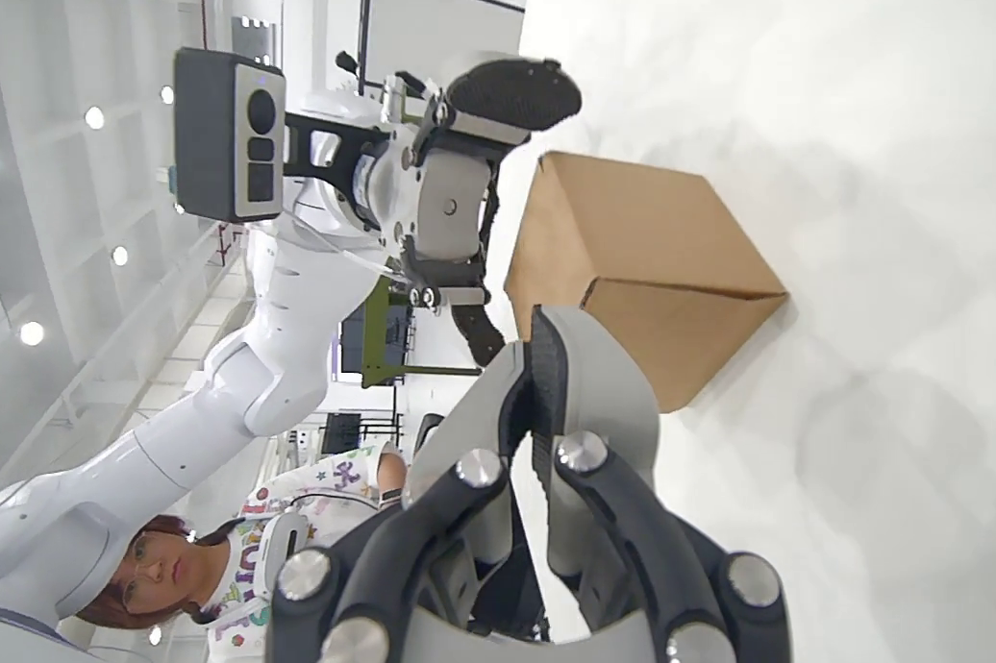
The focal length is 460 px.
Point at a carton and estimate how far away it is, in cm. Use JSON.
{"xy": [633, 263], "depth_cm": 16.1}
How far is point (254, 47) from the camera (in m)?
4.922
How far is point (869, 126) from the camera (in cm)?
14.5
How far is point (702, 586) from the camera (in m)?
0.064
